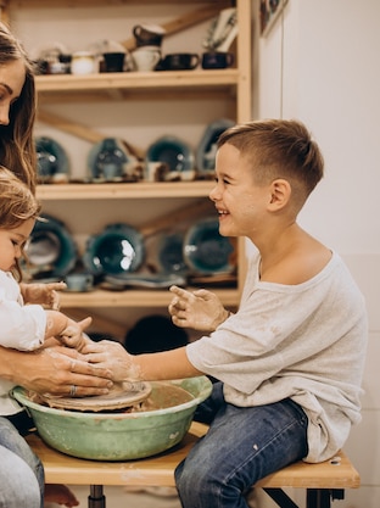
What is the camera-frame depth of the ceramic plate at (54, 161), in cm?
329.3
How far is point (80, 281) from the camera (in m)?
3.02
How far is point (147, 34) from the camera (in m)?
3.00
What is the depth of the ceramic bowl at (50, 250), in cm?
333.4
